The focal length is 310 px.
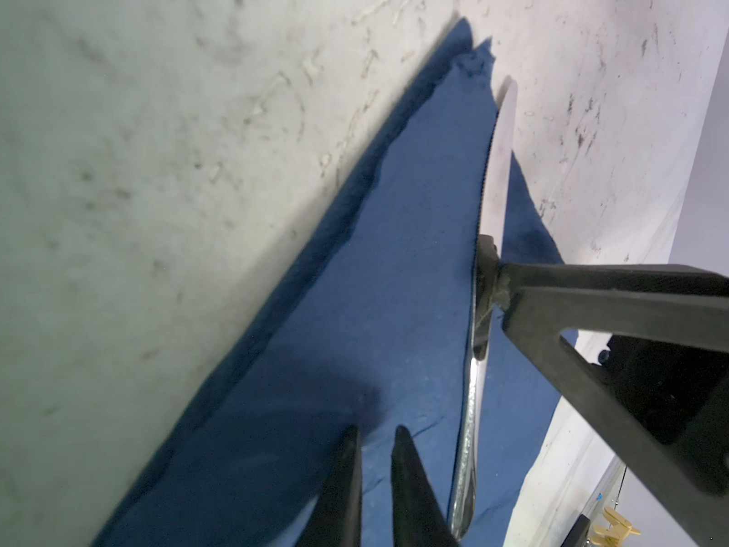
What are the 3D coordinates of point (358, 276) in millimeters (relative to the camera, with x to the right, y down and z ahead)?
(-1, 1, 81)

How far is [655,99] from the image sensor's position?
20.4cm

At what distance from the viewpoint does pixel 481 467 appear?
152 mm

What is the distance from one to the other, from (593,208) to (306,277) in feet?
0.619

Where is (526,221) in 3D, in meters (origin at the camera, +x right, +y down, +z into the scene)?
(0.069, -0.021, 0.127)

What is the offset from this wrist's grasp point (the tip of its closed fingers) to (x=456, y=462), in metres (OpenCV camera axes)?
(0.037, 0.029, 0.041)

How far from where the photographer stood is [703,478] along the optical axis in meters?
0.077

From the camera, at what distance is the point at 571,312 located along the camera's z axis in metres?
0.086

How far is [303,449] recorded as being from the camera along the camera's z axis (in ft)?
0.276

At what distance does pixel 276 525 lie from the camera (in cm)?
8.5

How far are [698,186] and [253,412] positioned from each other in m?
0.544

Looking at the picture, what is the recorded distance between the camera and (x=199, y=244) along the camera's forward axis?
6.2 centimetres

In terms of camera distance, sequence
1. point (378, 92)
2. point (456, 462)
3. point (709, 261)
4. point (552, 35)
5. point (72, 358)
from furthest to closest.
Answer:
point (709, 261) > point (456, 462) > point (552, 35) > point (378, 92) > point (72, 358)

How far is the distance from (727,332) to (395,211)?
3.37 inches

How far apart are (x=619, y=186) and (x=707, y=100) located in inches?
9.65

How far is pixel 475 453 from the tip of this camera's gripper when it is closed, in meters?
0.074

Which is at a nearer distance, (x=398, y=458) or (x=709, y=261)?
(x=398, y=458)

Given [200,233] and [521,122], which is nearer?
[200,233]

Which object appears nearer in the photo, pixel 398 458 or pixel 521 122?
pixel 398 458

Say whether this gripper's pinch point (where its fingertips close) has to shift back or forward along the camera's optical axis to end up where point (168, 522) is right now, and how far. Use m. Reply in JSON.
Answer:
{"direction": "back", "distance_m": 0.027}

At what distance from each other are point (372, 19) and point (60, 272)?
7.8 centimetres

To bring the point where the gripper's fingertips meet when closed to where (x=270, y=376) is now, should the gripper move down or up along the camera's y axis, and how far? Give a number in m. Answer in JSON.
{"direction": "up", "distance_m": 0.027}

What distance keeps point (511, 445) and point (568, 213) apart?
4.83 inches

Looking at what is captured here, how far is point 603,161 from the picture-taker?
0.563 feet

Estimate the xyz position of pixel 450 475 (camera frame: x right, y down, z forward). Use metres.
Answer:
(0.039, 0.084, 0.137)

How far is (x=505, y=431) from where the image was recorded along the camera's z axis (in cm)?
16.0

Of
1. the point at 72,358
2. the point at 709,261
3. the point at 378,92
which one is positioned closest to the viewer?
the point at 72,358
